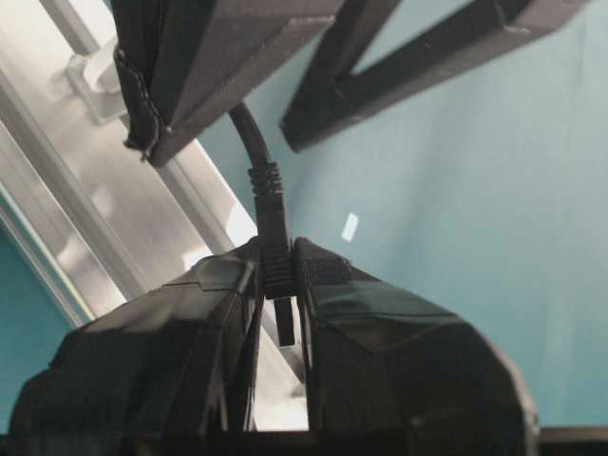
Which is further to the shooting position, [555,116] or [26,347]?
[555,116]

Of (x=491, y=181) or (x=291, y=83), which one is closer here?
(x=291, y=83)

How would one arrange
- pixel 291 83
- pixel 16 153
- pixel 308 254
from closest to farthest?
1. pixel 308 254
2. pixel 16 153
3. pixel 291 83

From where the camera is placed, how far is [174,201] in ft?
0.596

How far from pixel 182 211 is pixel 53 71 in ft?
0.179

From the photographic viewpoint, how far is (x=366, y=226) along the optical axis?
0.251 m

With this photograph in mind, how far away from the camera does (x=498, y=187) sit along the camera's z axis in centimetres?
29.4

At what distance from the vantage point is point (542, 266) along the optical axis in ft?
0.966

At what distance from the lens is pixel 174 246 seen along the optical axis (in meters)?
0.178

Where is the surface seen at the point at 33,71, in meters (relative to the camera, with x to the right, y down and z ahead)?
(-0.074, -0.043, 0.172)

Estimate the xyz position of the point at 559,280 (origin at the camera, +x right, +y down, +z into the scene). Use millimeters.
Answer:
(130, 28, 297)

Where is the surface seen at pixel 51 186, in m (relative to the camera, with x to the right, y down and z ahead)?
(-0.067, -0.010, 0.167)

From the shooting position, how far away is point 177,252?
0.178m

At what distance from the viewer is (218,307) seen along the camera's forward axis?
8.8 centimetres

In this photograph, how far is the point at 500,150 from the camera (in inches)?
11.87

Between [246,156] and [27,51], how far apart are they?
87mm

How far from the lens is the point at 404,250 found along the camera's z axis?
0.258 metres

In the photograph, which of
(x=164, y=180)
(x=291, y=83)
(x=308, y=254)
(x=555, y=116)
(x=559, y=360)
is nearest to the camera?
(x=308, y=254)

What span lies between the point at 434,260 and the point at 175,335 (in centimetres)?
20.6

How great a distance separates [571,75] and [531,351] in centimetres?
16.8

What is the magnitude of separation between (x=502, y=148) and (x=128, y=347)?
0.269 m

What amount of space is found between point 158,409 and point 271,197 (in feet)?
0.336
